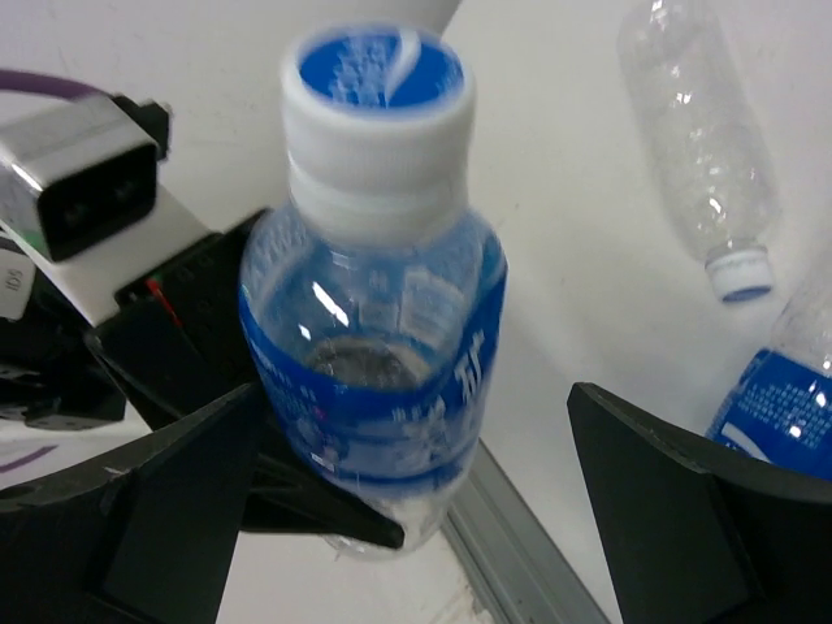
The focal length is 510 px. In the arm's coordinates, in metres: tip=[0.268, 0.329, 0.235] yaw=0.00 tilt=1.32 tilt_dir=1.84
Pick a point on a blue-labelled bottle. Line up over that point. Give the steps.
Blue-labelled bottle: pixel (403, 384)
Going straight down, the gripper lands at: (415, 395)
Gap right in the picture ≈ 0.010 m (measured in the arm's xy plane; from this camera angle, the point appears left of the landing spot)
Gap up in the picture ≈ -0.001 m
Picture right, in the arm's axes = (cos(yaw), sin(yaw)) = (cos(0.00), sin(0.00)) = (1.000, 0.000)
Picture up, in the arm's axes = (-sin(yaw), cos(yaw)) = (0.000, 1.000)
Move = gap right × picture right + gap up × picture up = 0.010 × (1.000, 0.000) + (-0.001) × (0.000, 1.000) = (0.010, -0.001) m
Target = tip + move = (0.268, 0.329) + (0.010, -0.001) = (0.278, 0.328) m
Distance to move = √(0.010² + (-0.001)²) = 0.010 m
Lined up before the move (within 0.02 m)? 0.010 < 0.02, so yes
